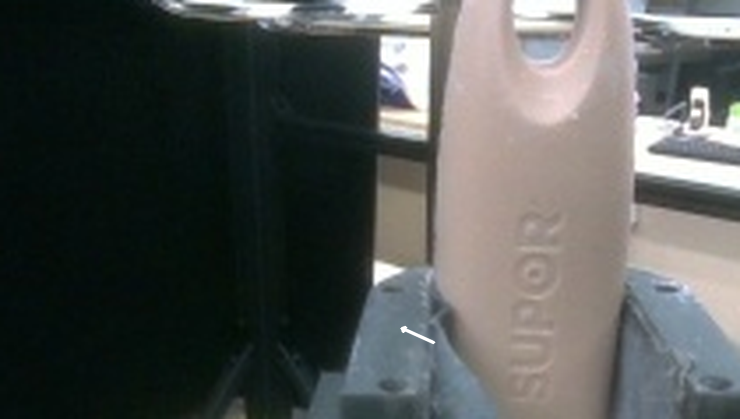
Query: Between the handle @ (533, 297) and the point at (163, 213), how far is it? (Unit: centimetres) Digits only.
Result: 142.5
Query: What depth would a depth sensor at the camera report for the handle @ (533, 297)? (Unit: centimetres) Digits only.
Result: 9.0
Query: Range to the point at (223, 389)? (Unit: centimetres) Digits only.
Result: 158.4
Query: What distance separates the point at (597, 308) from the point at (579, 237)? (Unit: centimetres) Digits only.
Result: 0.9
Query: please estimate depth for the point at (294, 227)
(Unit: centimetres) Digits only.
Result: 156.7
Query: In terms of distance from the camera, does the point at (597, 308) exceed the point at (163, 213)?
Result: No.
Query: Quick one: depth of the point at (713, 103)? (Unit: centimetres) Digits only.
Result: 191.7
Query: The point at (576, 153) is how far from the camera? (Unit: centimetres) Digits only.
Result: 8.7
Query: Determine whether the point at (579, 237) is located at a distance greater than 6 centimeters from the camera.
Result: Yes.
